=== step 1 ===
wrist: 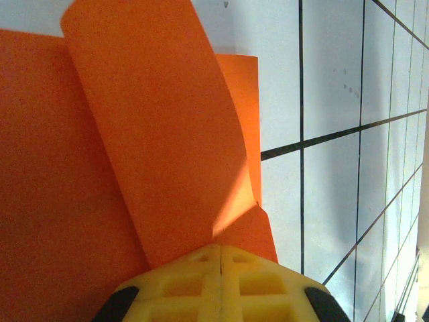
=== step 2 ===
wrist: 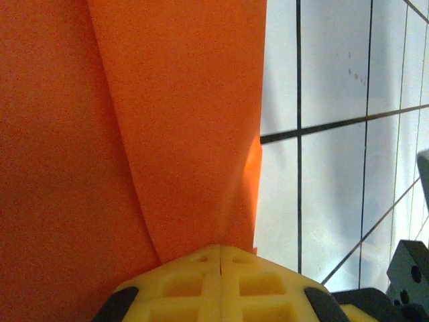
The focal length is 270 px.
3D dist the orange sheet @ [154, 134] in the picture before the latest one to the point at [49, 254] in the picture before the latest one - 1.5 in.
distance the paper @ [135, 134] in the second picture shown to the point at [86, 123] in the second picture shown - 0.5 in.
